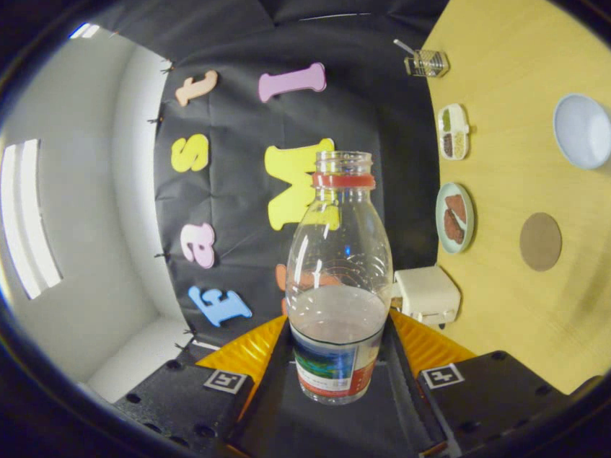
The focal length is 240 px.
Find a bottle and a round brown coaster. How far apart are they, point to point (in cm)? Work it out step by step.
Bottle: pixel (337, 271), depth ≈ 10.2 cm
Round brown coaster: pixel (537, 233), depth ≈ 26.8 cm
Gap in the image plane ≈ 31.6 cm
Depth gap = 26.8 - 10.2 = 16.6 cm
Straight-line distance = sqrt(gap in the image plane^2 + depth gap^2) = sqrt(31.6^2 + 16.6^2) = 35.7 cm
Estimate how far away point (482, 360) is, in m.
0.064
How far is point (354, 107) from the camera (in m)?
0.819
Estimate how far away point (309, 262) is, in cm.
10.5
